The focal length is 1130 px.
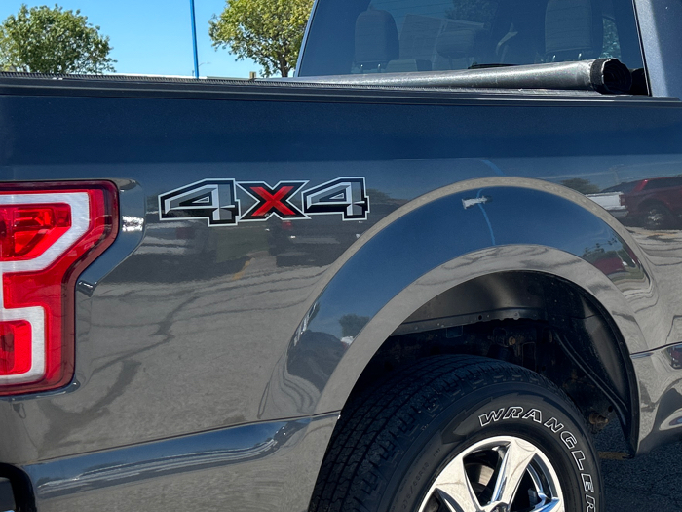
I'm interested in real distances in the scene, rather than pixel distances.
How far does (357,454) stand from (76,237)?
0.80 meters

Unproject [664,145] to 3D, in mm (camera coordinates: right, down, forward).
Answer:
(866, -295, 2961)

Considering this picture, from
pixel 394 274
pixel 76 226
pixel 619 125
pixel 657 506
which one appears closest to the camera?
pixel 76 226

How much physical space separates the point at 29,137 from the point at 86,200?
5.6 inches

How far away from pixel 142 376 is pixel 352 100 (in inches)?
28.5

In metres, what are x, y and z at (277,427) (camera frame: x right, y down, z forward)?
(-0.13, 0.35, 2.32)

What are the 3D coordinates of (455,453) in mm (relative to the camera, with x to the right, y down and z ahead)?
(261, 449, 2552)

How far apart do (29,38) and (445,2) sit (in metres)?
70.6

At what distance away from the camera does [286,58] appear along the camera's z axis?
192 feet

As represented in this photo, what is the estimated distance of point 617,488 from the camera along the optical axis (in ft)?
13.9

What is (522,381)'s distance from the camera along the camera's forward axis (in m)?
2.68

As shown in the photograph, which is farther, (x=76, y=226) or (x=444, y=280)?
(x=444, y=280)

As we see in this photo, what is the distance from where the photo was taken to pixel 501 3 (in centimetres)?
370

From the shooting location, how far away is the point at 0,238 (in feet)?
6.67

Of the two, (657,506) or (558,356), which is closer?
(558,356)

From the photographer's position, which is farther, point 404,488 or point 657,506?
point 657,506

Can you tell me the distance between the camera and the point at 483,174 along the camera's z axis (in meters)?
2.60

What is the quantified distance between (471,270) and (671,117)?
2.79 feet

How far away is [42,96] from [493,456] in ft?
4.47

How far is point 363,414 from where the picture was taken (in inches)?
99.7

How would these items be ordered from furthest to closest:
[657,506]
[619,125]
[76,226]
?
[657,506] → [619,125] → [76,226]

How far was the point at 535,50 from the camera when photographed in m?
3.56

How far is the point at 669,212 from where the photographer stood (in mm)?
2948
